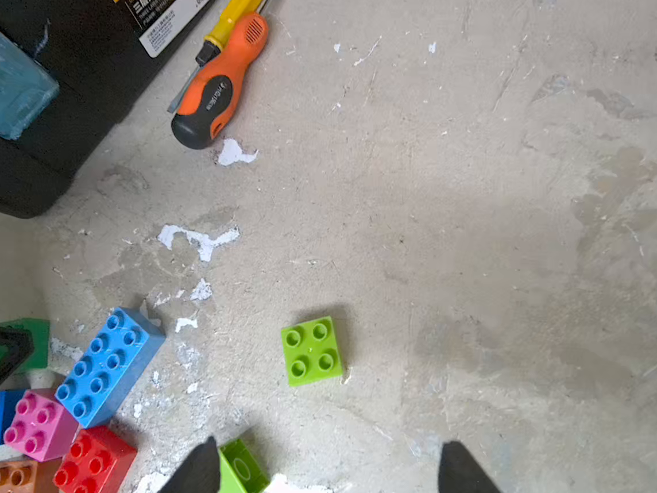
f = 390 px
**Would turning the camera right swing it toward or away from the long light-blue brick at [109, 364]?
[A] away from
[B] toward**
A

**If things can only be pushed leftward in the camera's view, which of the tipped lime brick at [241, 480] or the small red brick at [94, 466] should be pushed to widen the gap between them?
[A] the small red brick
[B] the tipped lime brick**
A

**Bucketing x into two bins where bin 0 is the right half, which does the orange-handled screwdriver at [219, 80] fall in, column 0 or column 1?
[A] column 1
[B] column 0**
A

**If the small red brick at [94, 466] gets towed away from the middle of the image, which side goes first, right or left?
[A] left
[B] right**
A

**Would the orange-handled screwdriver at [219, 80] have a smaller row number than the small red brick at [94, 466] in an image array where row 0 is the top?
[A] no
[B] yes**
B

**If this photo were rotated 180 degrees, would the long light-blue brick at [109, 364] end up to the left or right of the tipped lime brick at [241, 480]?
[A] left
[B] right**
B

